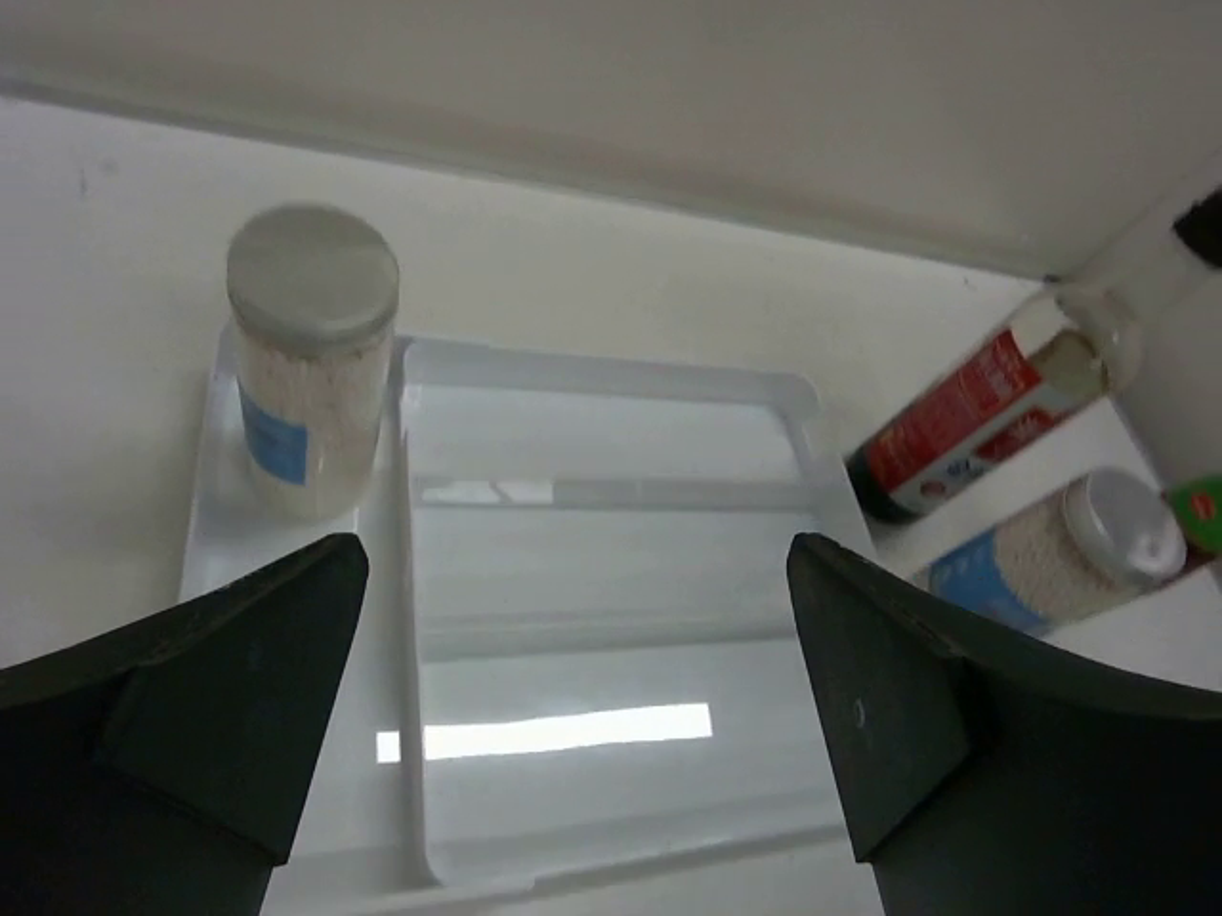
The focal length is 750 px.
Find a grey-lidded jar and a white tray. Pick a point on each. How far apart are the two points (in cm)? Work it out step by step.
Grey-lidded jar: pixel (312, 271), depth ≈ 25.8 cm
White tray: pixel (592, 710), depth ≈ 36.6 cm
Gap in the image plane ≈ 21.1 cm
Depth gap = 36.6 - 25.8 = 10.8 cm
Distance = √(gap in the image plane² + depth gap²) = √(21.1² + 10.8²) = 23.7 cm
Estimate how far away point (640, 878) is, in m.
0.336
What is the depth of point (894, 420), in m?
0.467
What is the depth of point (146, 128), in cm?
46.0
